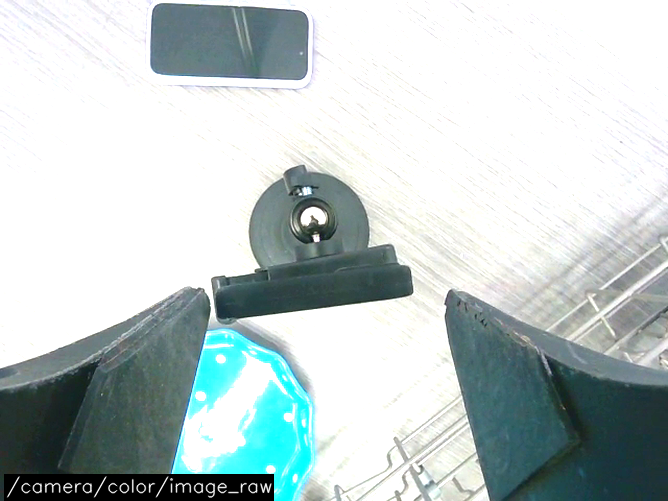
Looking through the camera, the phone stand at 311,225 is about 218 millimetres away.
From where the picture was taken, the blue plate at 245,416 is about 375 millimetres away.
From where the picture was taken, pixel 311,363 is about 390 millimetres away.
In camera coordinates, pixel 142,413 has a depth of 98 millimetres.
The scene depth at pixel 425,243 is 400 millimetres.
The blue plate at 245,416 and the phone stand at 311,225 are 238 millimetres apart.
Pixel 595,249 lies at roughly 413 millimetres from the camera.
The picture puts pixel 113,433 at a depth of 85 millimetres.
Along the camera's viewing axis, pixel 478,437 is 119 millimetres out.
